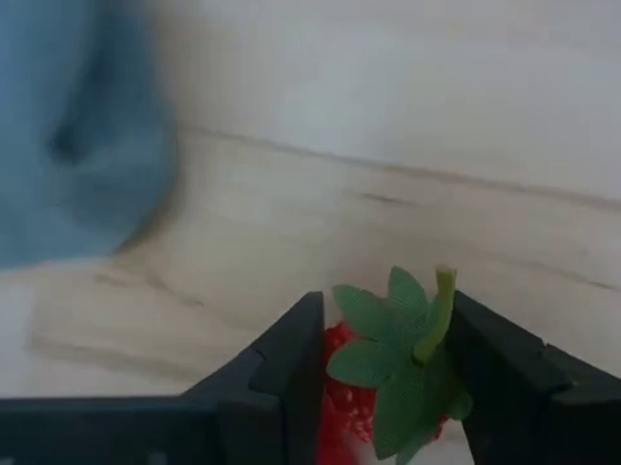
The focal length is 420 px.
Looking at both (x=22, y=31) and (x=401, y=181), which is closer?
(x=22, y=31)

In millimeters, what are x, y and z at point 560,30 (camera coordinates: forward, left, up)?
(103, -65, 52)

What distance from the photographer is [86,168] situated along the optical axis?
9.6 cm

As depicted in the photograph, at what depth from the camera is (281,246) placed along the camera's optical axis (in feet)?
0.392

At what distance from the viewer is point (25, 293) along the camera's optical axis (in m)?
0.134

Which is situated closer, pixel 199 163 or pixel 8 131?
pixel 8 131

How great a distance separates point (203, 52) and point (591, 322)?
0.425ft

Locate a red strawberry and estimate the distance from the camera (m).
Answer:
[379, 375], 0.084 m

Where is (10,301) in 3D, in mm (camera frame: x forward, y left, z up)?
(135, 92, -21)

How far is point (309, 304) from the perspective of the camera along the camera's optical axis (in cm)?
9.7

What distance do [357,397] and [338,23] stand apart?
3.77 inches

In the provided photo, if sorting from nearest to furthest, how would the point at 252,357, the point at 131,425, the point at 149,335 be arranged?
the point at 131,425 < the point at 252,357 < the point at 149,335

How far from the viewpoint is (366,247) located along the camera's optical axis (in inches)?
4.54

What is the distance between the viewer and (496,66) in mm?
107

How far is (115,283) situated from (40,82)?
6.1 cm

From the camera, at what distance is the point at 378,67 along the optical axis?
112 mm

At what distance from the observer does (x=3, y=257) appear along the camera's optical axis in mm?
133
